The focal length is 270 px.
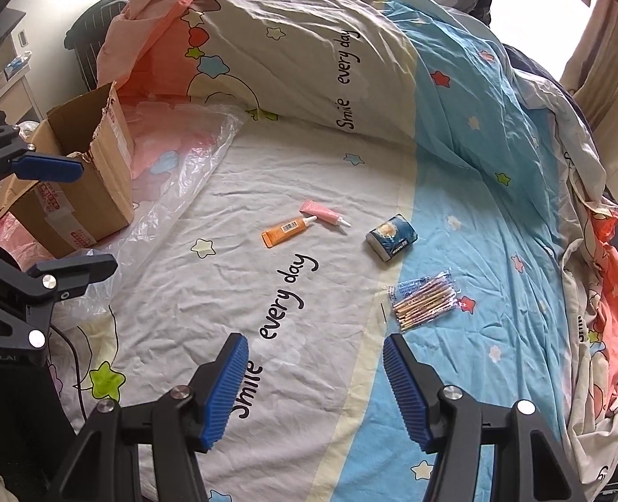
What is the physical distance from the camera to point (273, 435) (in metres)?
0.235

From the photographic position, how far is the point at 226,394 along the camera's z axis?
8.2cm

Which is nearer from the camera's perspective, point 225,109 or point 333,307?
point 333,307

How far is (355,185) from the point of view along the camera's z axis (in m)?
0.410

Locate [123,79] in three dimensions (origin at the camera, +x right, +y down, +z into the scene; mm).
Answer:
(-393, -375, 380)

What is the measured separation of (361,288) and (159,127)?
1.603ft

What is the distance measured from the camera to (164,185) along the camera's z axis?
14.98 inches

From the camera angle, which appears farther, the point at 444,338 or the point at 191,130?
the point at 191,130

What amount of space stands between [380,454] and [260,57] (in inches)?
24.36

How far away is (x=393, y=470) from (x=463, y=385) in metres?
0.139

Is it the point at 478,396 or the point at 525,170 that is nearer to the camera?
the point at 478,396

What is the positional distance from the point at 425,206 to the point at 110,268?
0.424 metres

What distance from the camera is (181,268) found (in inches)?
12.45

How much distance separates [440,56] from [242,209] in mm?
417

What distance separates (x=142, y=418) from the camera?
0.194 ft

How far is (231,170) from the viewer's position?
405 mm

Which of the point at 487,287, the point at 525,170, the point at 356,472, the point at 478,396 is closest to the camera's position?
the point at 356,472

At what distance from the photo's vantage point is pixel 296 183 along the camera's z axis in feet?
1.315

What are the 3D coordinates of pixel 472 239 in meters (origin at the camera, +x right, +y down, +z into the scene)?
(0.269, -0.023, 0.386)

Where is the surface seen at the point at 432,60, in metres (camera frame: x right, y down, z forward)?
(0.202, -0.325, 0.332)

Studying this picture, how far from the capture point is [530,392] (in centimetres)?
25.8

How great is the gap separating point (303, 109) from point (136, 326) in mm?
440

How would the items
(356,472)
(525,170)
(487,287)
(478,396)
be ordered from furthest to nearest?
(525,170) → (487,287) → (478,396) → (356,472)
